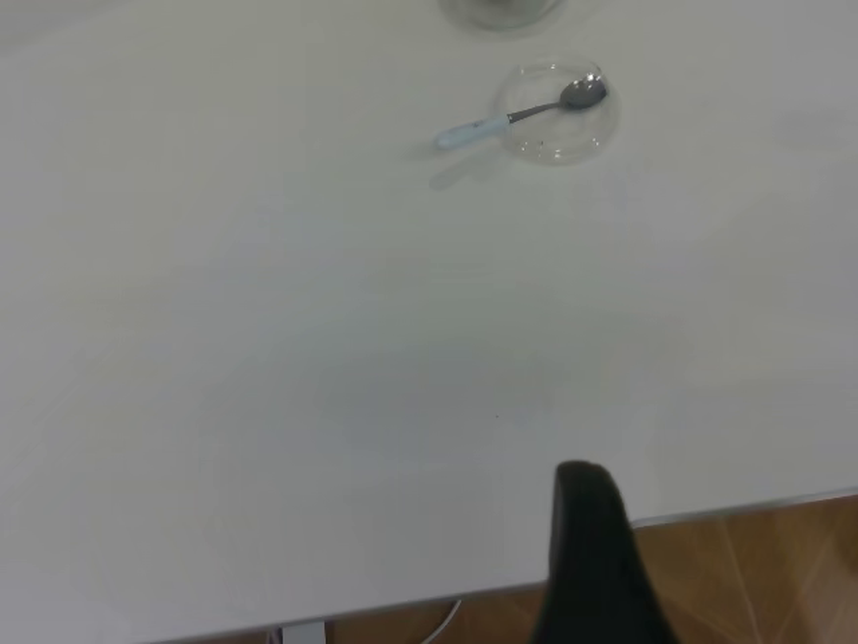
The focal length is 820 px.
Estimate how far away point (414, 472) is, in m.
0.47
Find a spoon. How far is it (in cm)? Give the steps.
Location: (585, 93)
Edge pixels: (443, 149), (605, 84)
Span in the image = √((605 − 443)² + (149 − 84)²) = 175 px
Real span ≈ 12.5 cm
Depth = focal length × real span / span in the image = 820 × 12.5 / 175 = 58.6 cm
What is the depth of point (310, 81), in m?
0.60
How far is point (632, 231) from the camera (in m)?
0.54
